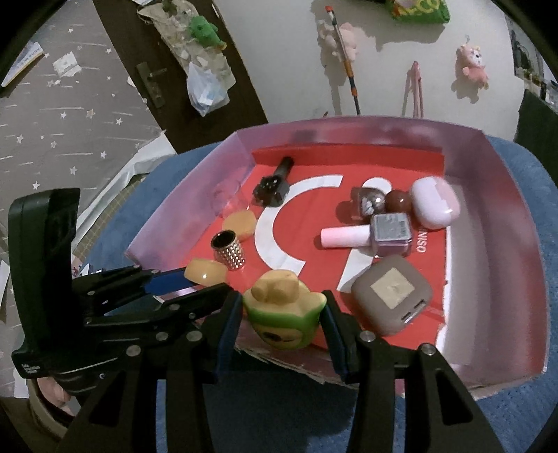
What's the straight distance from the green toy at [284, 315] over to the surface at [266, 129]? The distance is about 9.6in.
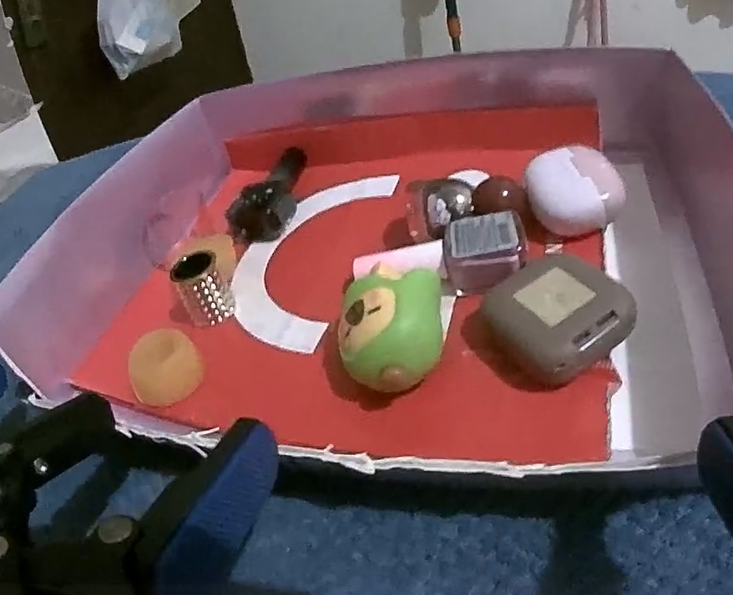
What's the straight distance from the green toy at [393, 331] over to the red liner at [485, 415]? The distance is about 1.7in.
